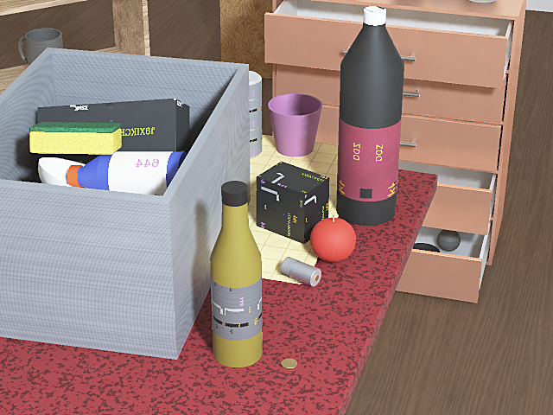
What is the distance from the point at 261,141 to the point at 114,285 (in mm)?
556

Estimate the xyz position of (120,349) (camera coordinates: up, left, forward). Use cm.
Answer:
(-17.3, 19.0, 143.5)

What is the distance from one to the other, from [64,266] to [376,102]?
49.0cm

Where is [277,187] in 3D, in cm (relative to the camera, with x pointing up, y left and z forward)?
(2.8, -0.2, 164.0)

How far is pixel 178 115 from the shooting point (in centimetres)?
160.2

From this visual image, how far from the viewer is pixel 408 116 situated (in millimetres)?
2900

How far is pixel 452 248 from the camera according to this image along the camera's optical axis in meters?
3.061

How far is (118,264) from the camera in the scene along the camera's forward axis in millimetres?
1372

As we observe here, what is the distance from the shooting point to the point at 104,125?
153.7 cm

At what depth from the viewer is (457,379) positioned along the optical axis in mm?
2643

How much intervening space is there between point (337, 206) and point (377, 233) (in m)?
0.079

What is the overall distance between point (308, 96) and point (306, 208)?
0.329 metres

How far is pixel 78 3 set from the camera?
15.581 feet

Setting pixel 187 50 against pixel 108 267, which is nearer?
pixel 108 267

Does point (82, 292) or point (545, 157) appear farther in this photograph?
point (545, 157)

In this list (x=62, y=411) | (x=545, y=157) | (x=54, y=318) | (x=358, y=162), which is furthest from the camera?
(x=545, y=157)

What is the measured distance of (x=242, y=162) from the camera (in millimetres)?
1679

